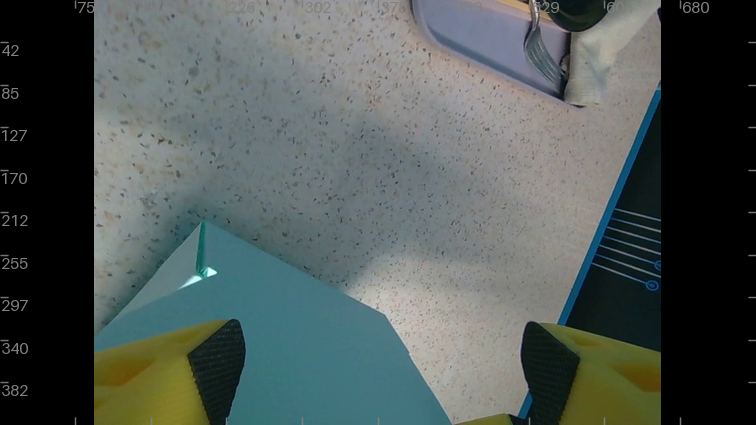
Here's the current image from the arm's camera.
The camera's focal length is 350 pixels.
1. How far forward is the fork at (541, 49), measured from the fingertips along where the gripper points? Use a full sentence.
The gripper's remaining advance to be level with the fork at (541, 49) is 30.8cm.
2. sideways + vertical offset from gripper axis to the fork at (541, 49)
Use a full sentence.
To line the gripper up with the fork at (541, 49), it should move 15.5cm to the right and 6.3cm up.
